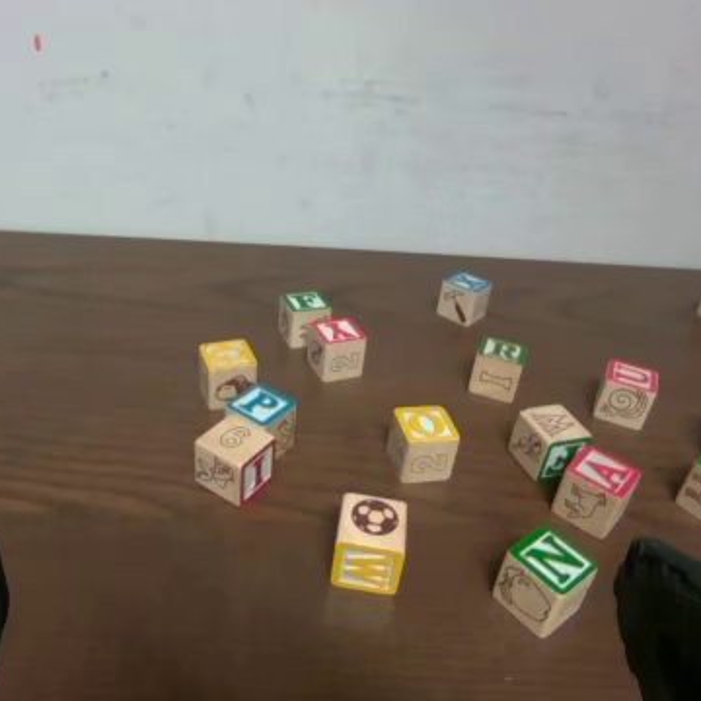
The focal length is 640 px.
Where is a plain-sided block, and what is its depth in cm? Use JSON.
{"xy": [499, 367], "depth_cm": 41.1}
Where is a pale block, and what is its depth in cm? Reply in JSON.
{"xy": [546, 575], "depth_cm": 26.4}
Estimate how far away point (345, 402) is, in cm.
40.9
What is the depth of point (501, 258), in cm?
63.2
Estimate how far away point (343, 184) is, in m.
0.590
